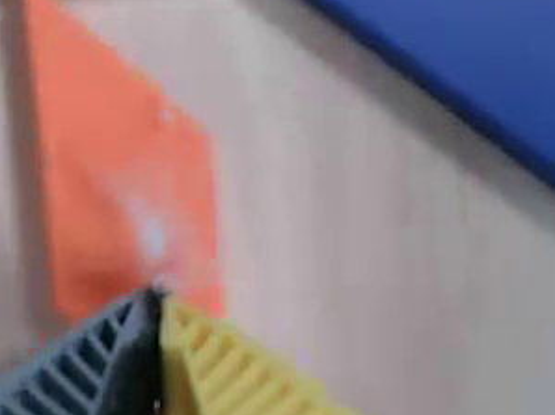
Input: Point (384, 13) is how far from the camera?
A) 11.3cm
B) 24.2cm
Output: A
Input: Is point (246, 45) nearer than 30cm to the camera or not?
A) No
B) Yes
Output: B
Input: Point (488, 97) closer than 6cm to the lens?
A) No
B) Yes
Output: A
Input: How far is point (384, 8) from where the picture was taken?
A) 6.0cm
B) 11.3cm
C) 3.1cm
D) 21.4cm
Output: B
